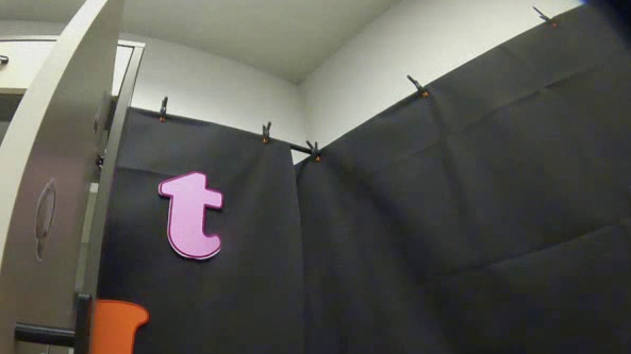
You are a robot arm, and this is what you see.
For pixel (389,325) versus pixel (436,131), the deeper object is pixel (436,131).
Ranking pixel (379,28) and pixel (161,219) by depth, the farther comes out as pixel (379,28).
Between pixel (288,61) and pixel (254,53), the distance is 234mm.
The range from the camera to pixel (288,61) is 2260mm.
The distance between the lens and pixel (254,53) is 2178mm.
